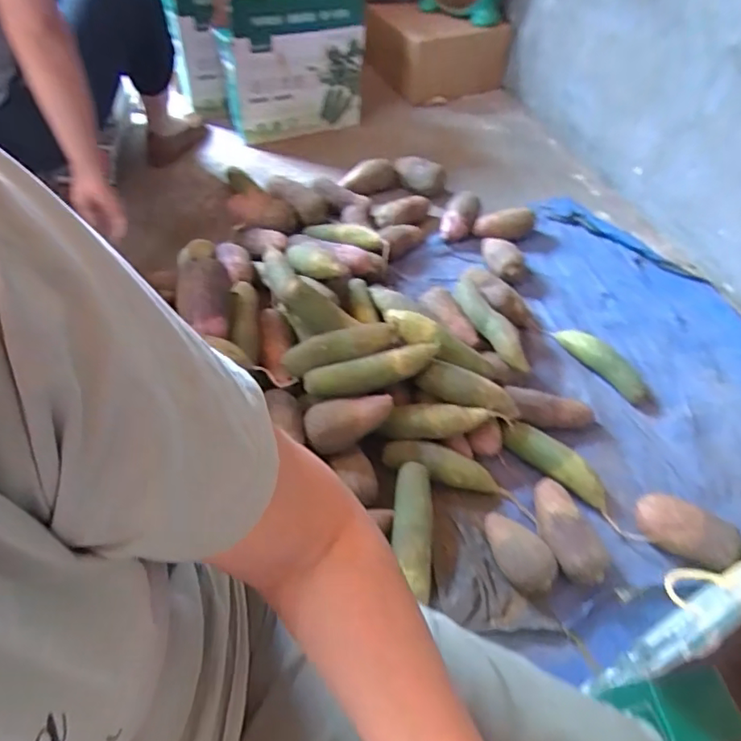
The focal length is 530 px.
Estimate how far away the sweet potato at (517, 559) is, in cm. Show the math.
Edge pixels: (485, 515), (551, 588)
Real size ≈ 14.6 cm
Size in pixels = √((551 − 485)² + (588 − 515)²) = 98 px
Depth = focal length × real size ÷ size in pixels = 530 × 14.6 ÷ 98 = 79.0 cm
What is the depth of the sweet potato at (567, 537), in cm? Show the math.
Edge pixels: (537, 482), (599, 583)
Real size ≈ 18.2 cm
Size in pixels = √((599 − 537)² + (583 − 482)²) = 119 px
Depth = focal length × real size ÷ size in pixels = 530 × 18.2 ÷ 119 = 81.1 cm
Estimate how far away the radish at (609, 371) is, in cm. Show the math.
Edge pixels: (561, 330), (652, 404)
Real size ≈ 23.3 cm
Size in pixels = √((652 − 561)² + (404 − 330)²) = 117 px
Depth = focal length × real size ÷ size in pixels = 530 × 23.3 ÷ 117 = 105.5 cm
